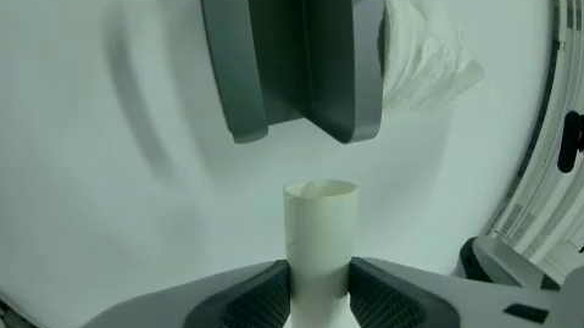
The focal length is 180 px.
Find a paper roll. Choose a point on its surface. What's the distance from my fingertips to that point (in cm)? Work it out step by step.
Where the fingertips would meet: at (324, 259), depth ≈ 11.0 cm
Paper roll: at (321, 210), depth ≈ 9.3 cm
Ahead = object depth - fingertip depth = 9.3 - 11.0 = -1.7 cm
Right of the fingertips ≈ -0.3 cm
Down from the fingertips ≈ -3.5 cm
Total distance = √(ahead² + right² + down²) = √((-1.7)² + (-0.3)² + (-3.5)²) = 3.9 cm
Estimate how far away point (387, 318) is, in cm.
7.3
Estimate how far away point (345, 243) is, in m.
0.100
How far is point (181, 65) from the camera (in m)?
0.120
